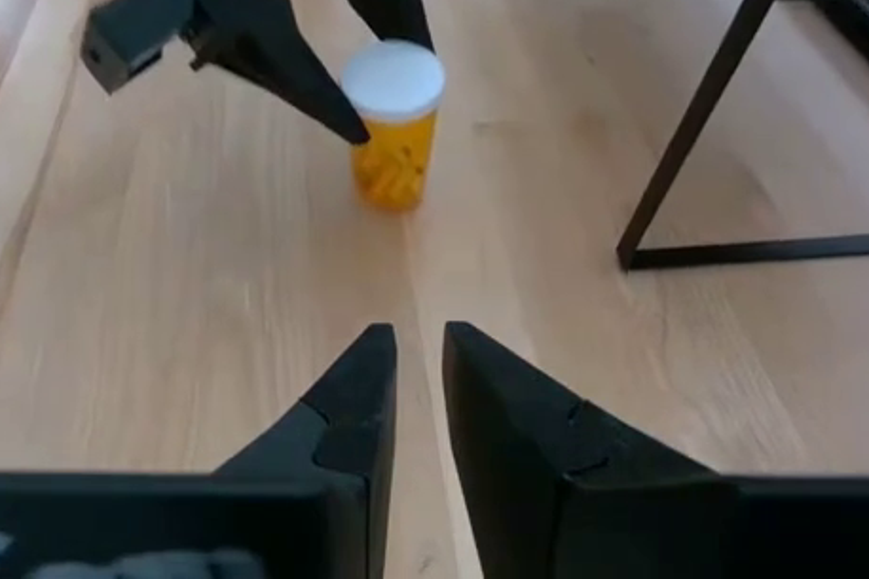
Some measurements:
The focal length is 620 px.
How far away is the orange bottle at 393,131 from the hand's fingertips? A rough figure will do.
It measures 17 cm.

